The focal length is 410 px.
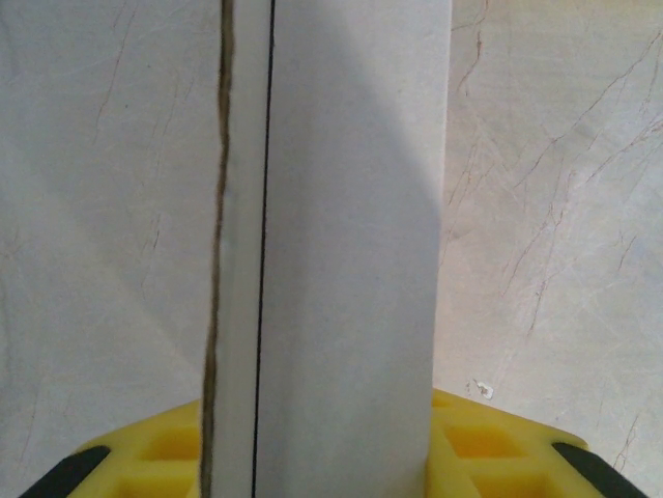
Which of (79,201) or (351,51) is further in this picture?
(79,201)

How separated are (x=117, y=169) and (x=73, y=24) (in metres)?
0.072

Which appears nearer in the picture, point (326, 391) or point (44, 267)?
point (326, 391)

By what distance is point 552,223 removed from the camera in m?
0.187

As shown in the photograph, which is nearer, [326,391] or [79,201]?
[326,391]

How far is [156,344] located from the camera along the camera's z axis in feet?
0.619

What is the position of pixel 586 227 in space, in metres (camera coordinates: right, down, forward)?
(0.121, -0.010, 0.187)

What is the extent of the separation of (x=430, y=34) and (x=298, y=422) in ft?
0.214

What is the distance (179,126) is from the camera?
18.9 centimetres

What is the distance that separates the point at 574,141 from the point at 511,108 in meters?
0.033

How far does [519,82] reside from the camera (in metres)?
0.188

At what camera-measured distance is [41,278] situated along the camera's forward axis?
0.620 feet

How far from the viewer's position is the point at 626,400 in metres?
0.187

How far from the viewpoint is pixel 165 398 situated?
0.189m

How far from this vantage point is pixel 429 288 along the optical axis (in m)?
0.064

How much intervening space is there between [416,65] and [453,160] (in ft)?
0.433

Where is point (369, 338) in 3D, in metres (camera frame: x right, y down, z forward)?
(0.007, 0.014, 0.064)

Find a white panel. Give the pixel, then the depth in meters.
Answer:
[342, 259], 0.064 meters
